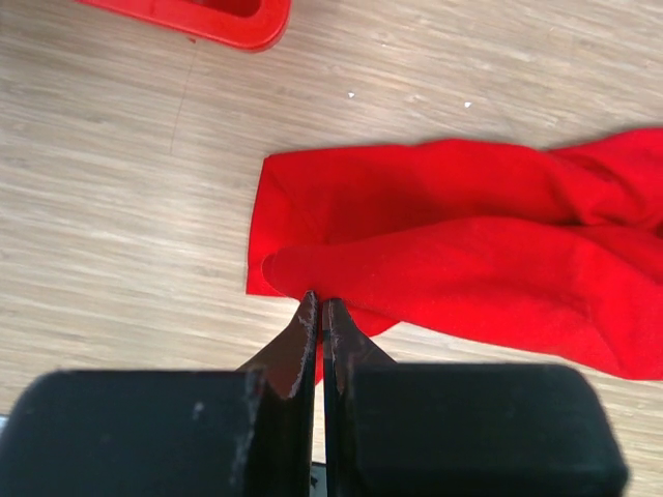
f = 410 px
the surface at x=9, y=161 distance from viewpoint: 27.3 cm
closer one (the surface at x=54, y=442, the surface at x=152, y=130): the surface at x=54, y=442
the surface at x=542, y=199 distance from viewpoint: 29.7 cm
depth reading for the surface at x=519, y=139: 28.9 cm
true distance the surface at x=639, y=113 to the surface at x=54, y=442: 37.2 cm
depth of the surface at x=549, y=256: 29.6 cm
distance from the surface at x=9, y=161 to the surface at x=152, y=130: 10.0 cm
